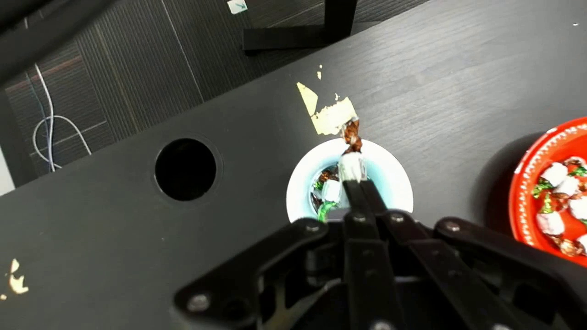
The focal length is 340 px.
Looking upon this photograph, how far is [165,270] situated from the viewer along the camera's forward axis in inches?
15.17

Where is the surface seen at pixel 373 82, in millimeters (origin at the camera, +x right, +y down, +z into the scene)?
(88, -94, 380)

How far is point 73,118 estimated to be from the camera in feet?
3.95

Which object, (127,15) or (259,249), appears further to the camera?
(127,15)

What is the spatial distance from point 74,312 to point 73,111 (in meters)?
1.04

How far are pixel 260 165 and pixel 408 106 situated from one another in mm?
179

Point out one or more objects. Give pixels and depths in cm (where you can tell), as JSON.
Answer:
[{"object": "white-and-brown wrapped sweet", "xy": [352, 165]}, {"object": "blue cup", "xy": [395, 181], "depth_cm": 27.3}]

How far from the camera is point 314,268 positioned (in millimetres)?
123

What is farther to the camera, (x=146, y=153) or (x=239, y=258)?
(x=146, y=153)

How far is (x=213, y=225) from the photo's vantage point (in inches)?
15.12

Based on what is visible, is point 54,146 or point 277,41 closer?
point 277,41

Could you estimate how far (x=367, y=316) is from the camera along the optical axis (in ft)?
0.24

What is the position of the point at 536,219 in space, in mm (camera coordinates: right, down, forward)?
(252, 56, 354)

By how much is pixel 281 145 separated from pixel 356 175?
0.21 metres

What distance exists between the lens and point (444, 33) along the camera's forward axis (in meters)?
0.38

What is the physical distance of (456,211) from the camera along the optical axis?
36.8cm

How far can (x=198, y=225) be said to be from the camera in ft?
1.26

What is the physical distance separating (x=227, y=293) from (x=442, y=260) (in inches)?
2.38
